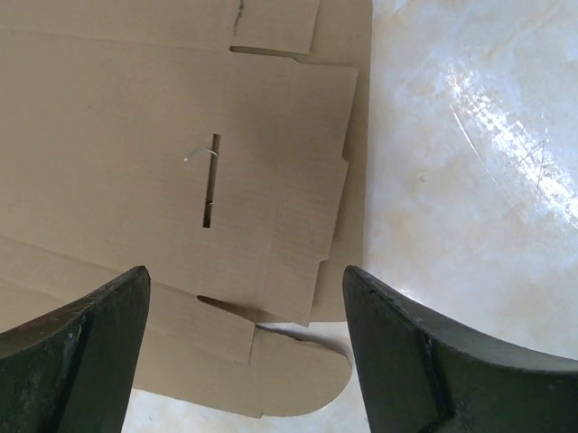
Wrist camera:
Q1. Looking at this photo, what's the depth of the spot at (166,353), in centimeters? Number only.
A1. 24.4

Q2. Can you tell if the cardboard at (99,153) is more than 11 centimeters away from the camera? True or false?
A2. true

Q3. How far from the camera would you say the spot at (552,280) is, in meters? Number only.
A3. 0.182

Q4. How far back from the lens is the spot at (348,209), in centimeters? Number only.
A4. 19.4

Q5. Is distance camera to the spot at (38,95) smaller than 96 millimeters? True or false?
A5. false

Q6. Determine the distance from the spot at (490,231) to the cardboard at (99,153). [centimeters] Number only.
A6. 21.0

